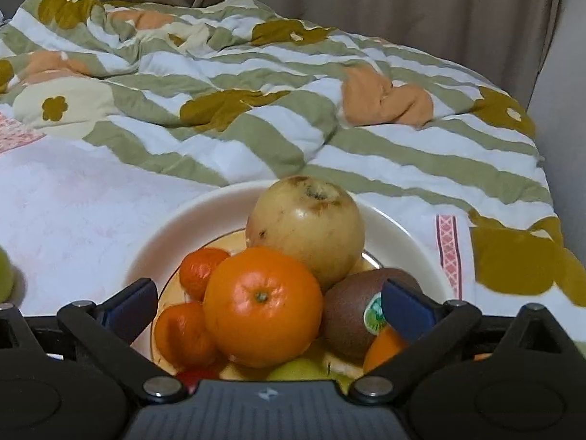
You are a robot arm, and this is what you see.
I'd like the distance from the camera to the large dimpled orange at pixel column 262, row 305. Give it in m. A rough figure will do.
~0.15 m.
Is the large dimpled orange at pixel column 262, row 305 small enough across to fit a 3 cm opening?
No.
